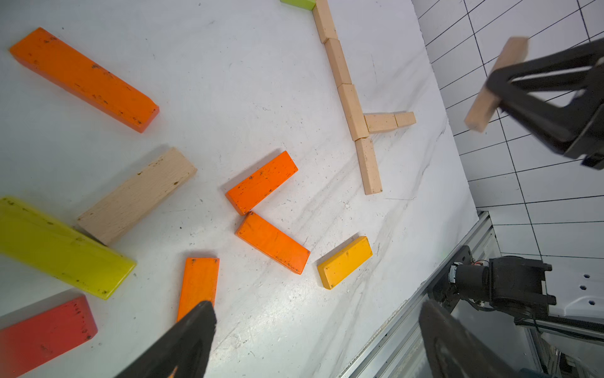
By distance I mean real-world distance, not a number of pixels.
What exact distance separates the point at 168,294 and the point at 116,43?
0.746 feet

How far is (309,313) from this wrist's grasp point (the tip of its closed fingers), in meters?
0.195

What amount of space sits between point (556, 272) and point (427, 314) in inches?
29.85

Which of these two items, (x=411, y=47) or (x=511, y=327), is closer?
(x=411, y=47)

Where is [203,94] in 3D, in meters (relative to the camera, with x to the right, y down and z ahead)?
(-0.121, -0.100, 0.239)

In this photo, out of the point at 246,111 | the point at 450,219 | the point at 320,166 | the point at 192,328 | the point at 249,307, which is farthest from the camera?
the point at 450,219

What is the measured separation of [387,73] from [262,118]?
331 millimetres

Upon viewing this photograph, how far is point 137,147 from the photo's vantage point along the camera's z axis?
0.198 meters

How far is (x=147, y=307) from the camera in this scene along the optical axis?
0.602ft

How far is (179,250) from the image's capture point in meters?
0.203

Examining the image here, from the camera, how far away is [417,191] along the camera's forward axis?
449mm

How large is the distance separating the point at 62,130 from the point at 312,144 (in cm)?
24.9

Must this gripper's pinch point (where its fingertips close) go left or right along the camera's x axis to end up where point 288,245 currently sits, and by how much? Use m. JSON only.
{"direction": "left", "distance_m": 0.026}

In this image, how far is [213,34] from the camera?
0.257 metres

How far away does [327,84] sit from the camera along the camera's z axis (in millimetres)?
353

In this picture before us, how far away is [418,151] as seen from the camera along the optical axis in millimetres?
478

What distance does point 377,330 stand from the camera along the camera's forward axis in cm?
32.2

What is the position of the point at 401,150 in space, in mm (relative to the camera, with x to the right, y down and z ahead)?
(189, -75, 441)

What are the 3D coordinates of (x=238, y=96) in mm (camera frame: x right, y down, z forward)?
(-88, -108, 262)

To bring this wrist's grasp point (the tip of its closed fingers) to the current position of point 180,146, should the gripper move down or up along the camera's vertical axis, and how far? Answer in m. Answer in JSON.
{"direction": "up", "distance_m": 0.092}

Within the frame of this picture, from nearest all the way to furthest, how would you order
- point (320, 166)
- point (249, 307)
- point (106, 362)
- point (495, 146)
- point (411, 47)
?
point (106, 362)
point (249, 307)
point (320, 166)
point (411, 47)
point (495, 146)

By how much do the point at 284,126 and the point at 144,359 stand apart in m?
0.262

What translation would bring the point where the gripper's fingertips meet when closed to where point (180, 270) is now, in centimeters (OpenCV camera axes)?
(-12.4, 2.1, 10.6)

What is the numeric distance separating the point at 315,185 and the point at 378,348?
9.70 inches

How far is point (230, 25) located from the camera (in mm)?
271

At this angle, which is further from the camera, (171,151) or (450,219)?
(450,219)

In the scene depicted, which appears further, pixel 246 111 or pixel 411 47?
pixel 411 47
